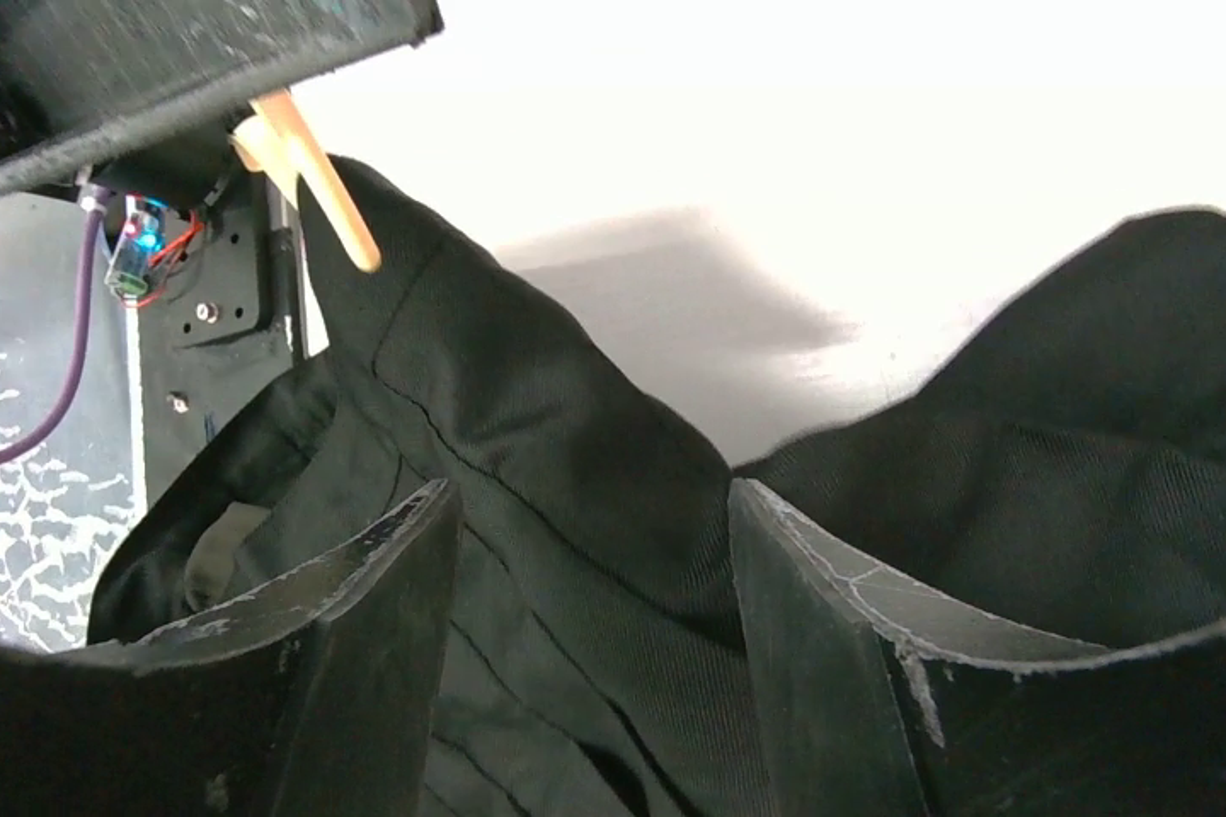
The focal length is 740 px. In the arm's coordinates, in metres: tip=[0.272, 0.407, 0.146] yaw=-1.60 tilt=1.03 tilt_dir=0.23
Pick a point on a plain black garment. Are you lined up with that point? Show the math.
Plain black garment: pixel (1088, 485)
Spot straight below the gripper: (674, 489)
Error right in the image ~ 0.104 m
Error up in the image ~ 0.001 m
Image right, in the arm's axes = (cos(yaw), sin(yaw)) = (cos(-1.60), sin(-1.60)) = (-0.029, -1.000)
Image up, in the arm's axes = (-sin(yaw), cos(yaw)) = (1.000, -0.029)
Move = error right * image right + error up * image up = 0.104 * (-0.029, -1.000) + 0.001 * (1.000, -0.029) = (-0.002, -0.104) m
New position = tip + move = (0.272, 0.407) + (-0.002, -0.104) = (0.270, 0.303) m
Length of the move = sqrt((-0.002)**2 + (-0.104)**2) = 0.104 m
Lined up (within 0.02 m)? 0.104 >= 0.02, so no
